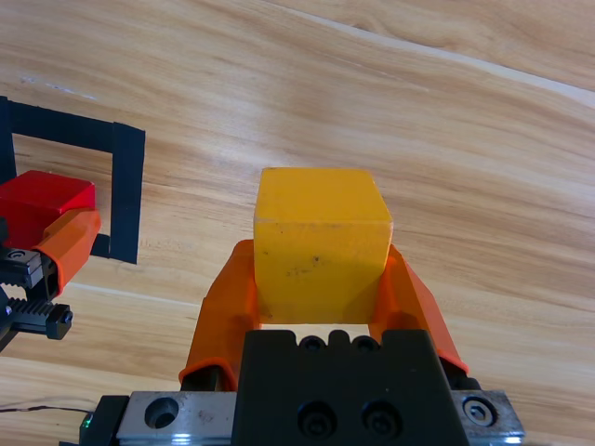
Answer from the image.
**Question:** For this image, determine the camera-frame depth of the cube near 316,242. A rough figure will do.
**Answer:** 11 cm

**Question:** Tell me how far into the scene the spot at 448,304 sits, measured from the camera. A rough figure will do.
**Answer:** 30 cm

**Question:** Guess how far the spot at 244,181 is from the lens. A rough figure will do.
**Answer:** 25 cm

